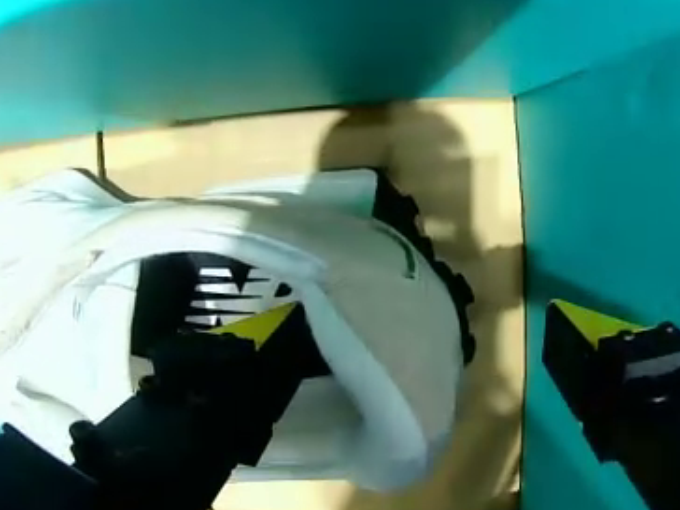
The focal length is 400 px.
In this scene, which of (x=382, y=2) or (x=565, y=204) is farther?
(x=565, y=204)

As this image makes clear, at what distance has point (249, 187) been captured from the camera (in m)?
0.173

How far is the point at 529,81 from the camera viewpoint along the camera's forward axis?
0.123 m

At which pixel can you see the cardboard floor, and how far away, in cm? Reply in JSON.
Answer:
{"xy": [479, 174], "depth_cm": 17.1}

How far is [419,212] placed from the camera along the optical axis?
0.572 ft

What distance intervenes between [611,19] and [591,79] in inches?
1.93

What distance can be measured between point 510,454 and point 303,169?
20.7 centimetres

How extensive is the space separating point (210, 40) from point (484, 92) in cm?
11.9

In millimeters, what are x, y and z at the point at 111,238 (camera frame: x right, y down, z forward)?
(-60, -1, 92)

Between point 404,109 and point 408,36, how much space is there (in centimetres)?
9.3

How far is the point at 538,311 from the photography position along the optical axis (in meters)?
0.170

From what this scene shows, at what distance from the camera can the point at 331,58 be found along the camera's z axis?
0.297 feet

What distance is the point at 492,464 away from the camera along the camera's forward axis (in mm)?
212

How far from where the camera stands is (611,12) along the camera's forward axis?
0.169ft

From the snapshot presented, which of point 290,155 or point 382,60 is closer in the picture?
point 382,60

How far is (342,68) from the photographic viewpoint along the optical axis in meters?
0.100

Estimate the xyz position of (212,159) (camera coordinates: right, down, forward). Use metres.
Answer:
(-0.061, -0.041, 0.174)
